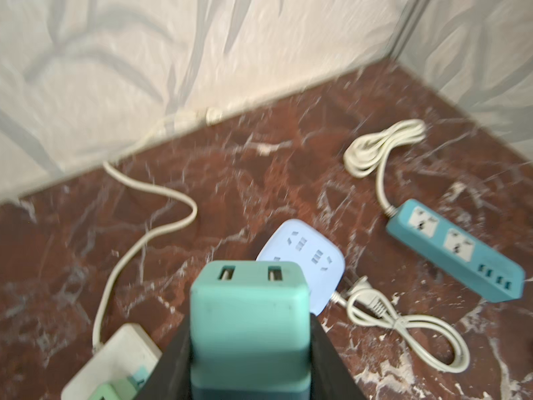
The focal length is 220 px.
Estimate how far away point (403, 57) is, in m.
0.573
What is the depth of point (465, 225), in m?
0.352
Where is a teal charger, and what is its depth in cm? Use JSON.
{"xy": [249, 297], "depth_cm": 7.3}
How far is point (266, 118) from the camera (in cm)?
44.5
